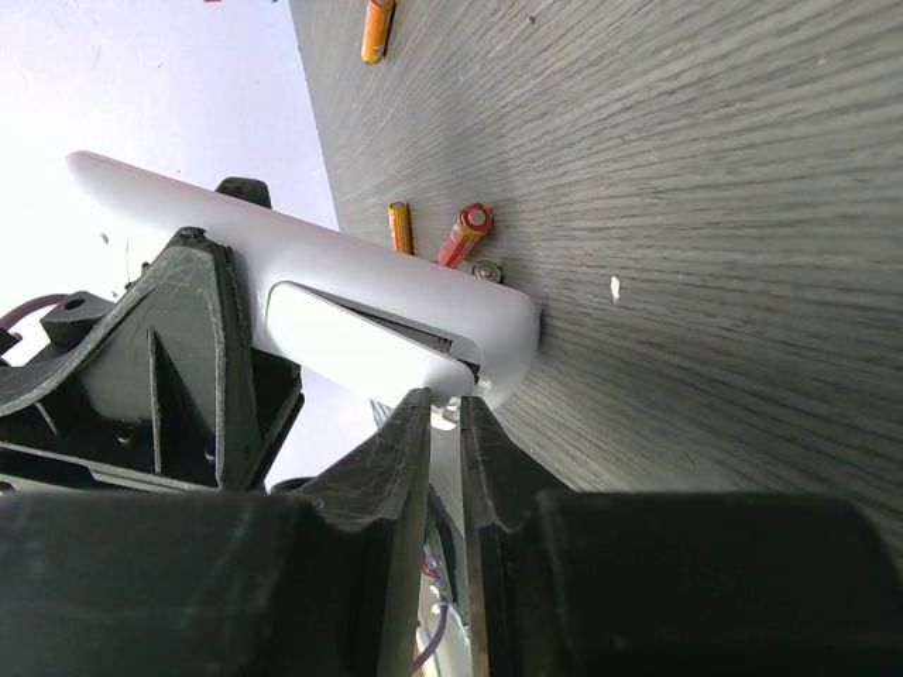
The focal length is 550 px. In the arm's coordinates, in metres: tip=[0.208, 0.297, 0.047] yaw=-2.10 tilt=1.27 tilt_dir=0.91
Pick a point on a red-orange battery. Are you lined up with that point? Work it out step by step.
Red-orange battery: at (474, 219)
Going straight down, the gripper lands at: (450, 403)
Error right in the picture ≈ -0.051 m, after correcting for the viewing angle (in raw pixels, the point is right of the landing spot)
Error up in the picture ≈ 0.024 m
Picture right, in the arm's axes = (cos(yaw), sin(yaw)) = (cos(-2.10), sin(-2.10)) = (-0.505, -0.863)
Picture up, in the arm's axes = (-sin(yaw), cos(yaw)) = (0.863, -0.505)
Move = error right · picture right + error up · picture up = -0.051 · (-0.505, -0.863) + 0.024 · (0.863, -0.505) = (0.046, 0.032) m
New position = tip + move = (0.208, 0.297) + (0.046, 0.032) = (0.254, 0.329) m
Length of the move = √(0.046² + 0.032²) = 0.056 m
Lined up (within 0.02 m)? 0.056 ≥ 0.02, so no
